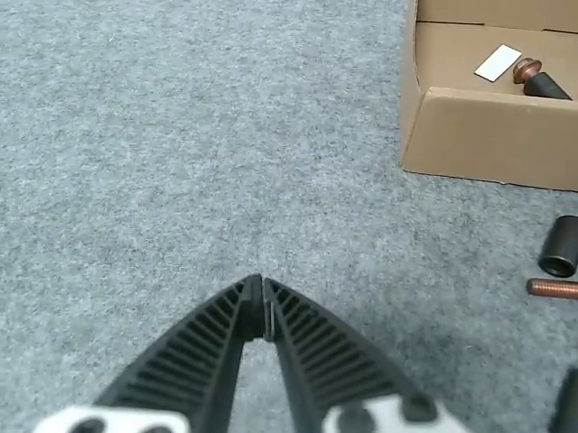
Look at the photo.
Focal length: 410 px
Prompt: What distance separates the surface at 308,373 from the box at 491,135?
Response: 8.1 inches.

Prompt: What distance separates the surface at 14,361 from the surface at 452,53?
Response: 14.8 inches.

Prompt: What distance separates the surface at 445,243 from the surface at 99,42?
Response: 13.2 inches.

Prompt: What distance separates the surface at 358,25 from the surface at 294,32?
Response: 2.3 inches.

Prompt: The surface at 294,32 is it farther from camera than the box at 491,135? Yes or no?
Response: Yes.

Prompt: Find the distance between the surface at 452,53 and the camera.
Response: 13.6 inches.

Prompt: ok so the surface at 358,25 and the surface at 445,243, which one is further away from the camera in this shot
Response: The surface at 358,25.

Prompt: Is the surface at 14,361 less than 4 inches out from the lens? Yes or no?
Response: No.

